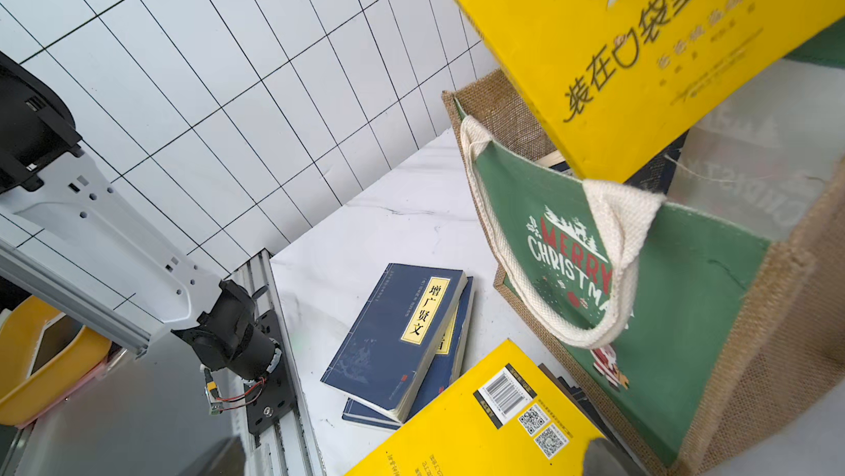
Suppose wrapping paper unrolled sideways across the frame reached the navy book @ (382, 358) first and the yellow book @ (626, 38) second. Which edge, right or left, did it start at?
left
With only the camera's flash as light, would the yellow book @ (626, 38) receive more flash light than the navy book @ (382, 358)?
yes
Sweeping your eyes across the image from right to left, which do you reach first, the yellow book @ (626, 38) or the navy book @ (382, 358)?
the yellow book
Using top-left origin pixel coordinates, which of the yellow book @ (626, 38) or the navy book @ (382, 358) has the maximum vertical coordinate?
the navy book
Starting at the camera, which would the arm touch after the longer straight move, the navy book @ (382, 358) or the yellow book @ (626, 38)?
the navy book
